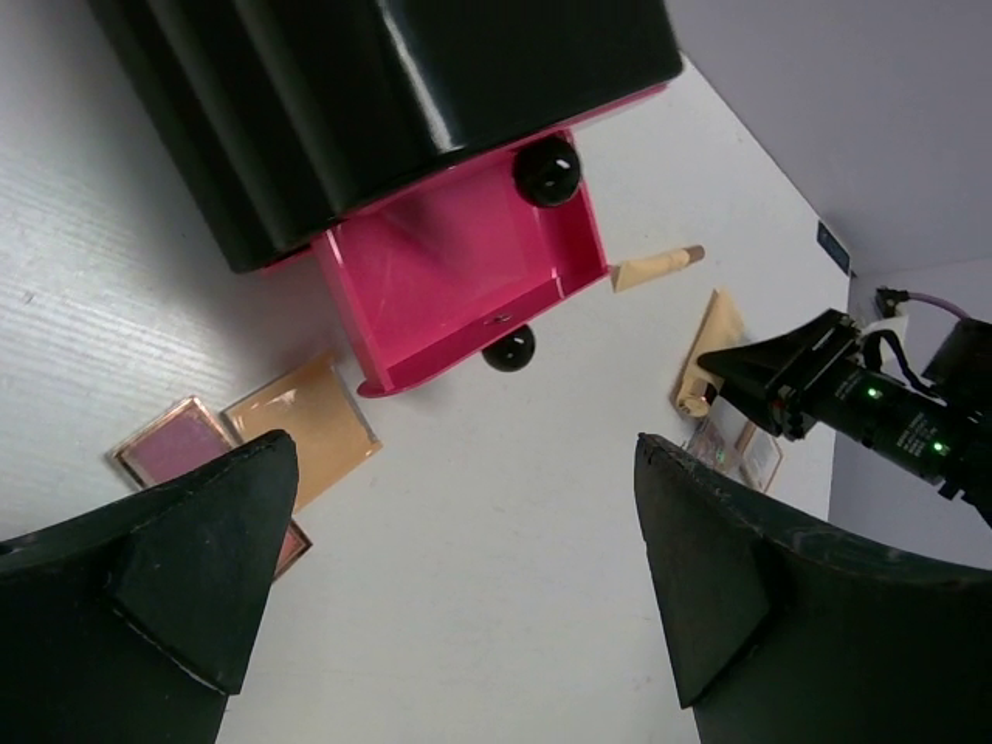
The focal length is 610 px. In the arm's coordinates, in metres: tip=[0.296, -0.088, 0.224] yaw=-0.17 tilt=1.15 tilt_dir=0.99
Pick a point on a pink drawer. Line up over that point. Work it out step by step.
Pink drawer: pixel (458, 272)
Where the gripper would land: (204, 443)
Gap right in the picture ≈ 0.100 m
Gap up in the picture ≈ 0.090 m
Picture right, in the arm's axes = (cos(yaw), sin(yaw)) = (cos(-0.17), sin(-0.17)) = (0.986, -0.169)
Picture up, in the arm's axes = (-sin(yaw), cos(yaw)) = (0.169, 0.986)
Move = gap right × picture right + gap up × picture up = 0.100 × (0.986, -0.169) + 0.090 × (0.169, 0.986) = (0.114, 0.072) m
Target = tip + move = (0.296, -0.088) + (0.114, 0.072) = (0.410, -0.016) m
Distance to move = √(0.114² + 0.072²) = 0.135 m
Lined up before moving (within 0.02 m)? 0.135 ≥ 0.02, so no
